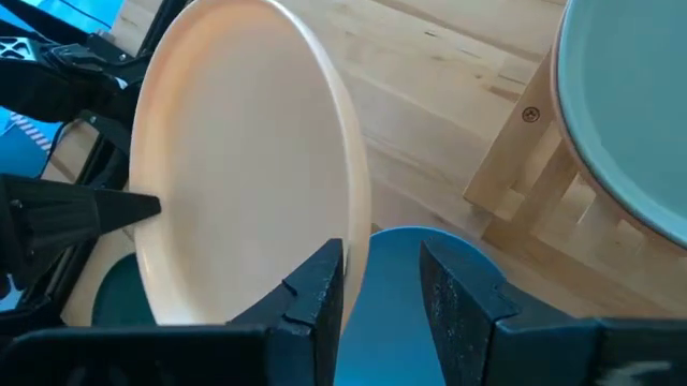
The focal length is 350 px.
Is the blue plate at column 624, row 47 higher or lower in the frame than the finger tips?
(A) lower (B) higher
B
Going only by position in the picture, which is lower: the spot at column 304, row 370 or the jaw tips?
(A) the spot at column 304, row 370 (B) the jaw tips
A
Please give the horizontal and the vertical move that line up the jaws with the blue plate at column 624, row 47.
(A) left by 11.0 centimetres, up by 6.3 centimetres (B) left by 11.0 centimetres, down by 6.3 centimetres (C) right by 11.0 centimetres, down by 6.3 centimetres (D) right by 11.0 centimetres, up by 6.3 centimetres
D
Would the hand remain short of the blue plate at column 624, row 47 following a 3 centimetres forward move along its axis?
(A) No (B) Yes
B
